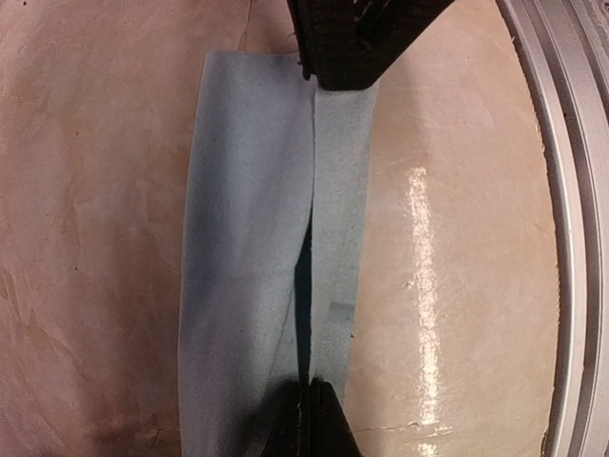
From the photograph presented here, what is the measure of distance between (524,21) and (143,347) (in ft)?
0.65

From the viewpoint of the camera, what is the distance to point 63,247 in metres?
0.10

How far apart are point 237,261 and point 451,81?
94 millimetres

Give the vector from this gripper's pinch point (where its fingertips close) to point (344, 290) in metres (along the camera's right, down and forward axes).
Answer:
(0.010, -0.032, 0.004)

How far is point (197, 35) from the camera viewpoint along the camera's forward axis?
0.11 meters

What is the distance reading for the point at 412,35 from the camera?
2.73 inches

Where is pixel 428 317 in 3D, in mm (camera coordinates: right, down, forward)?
(38, 27, 98)

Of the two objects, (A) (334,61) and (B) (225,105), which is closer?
(A) (334,61)

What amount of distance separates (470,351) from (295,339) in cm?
5.8

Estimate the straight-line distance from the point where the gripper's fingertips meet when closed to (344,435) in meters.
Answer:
0.03

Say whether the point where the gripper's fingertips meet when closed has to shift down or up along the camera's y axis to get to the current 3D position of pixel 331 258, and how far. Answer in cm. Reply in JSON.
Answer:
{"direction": "up", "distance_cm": 4.2}

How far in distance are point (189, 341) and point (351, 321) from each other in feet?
0.17

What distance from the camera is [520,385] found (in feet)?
0.31

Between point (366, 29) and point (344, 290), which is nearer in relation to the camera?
point (366, 29)

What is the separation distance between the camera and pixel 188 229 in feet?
0.33

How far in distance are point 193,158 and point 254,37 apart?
49 mm

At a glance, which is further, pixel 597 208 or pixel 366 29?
pixel 597 208

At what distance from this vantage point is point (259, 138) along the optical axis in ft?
0.33

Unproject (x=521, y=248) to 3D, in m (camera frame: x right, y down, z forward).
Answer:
(0.074, 0.006, 0.098)

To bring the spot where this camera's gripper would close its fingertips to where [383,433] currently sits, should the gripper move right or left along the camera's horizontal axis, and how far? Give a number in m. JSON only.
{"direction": "right", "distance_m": 0.025}

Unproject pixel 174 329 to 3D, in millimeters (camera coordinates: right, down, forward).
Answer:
(-42, 32, 99)

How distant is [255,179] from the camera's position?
0.326 ft

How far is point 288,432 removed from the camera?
67mm

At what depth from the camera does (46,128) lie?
105 mm

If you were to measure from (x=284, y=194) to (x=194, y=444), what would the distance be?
0.281 ft
